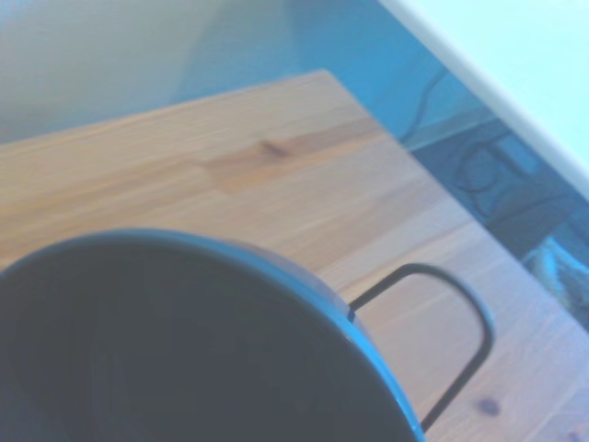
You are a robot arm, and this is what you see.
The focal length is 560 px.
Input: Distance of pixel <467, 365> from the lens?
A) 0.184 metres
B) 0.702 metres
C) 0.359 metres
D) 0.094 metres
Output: C)
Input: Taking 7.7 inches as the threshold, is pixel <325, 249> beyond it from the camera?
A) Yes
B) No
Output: A)
